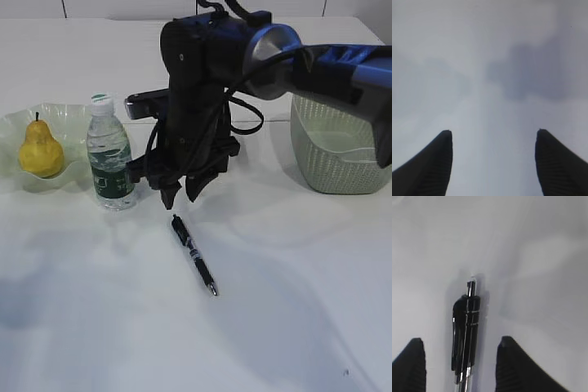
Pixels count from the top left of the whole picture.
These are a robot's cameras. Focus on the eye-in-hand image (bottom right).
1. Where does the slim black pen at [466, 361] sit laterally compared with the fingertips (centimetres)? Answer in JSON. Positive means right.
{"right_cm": 0.5}
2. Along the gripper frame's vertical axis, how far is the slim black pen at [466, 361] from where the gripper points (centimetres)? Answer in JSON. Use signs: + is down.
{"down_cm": 4.0}
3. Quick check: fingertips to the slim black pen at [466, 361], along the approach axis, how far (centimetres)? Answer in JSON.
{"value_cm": 3.9}
